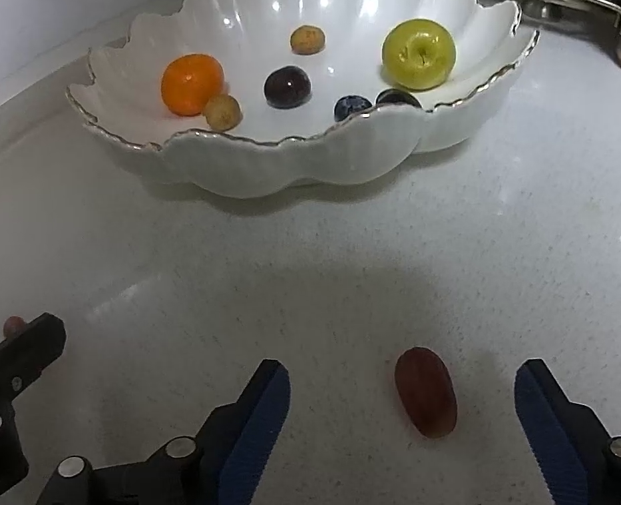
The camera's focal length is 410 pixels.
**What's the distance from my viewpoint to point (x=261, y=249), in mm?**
~190 millimetres

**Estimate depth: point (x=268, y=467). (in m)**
~0.13 metres

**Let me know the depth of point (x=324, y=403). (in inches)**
~6 inches

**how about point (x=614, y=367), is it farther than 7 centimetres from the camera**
Yes

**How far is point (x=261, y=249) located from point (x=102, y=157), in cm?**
~16 centimetres

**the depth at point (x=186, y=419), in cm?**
~14 centimetres

